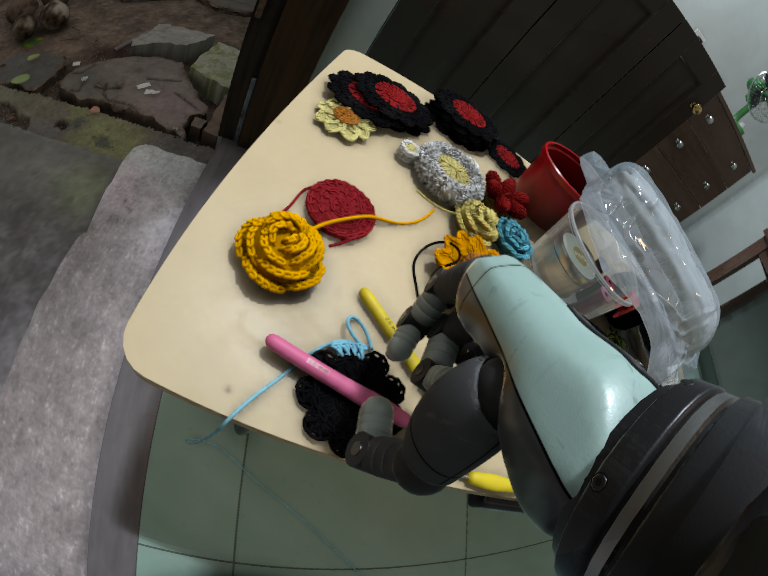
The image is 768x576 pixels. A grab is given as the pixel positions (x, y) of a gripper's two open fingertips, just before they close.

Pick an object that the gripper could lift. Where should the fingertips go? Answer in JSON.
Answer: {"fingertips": [[220, 229], [337, 284]]}

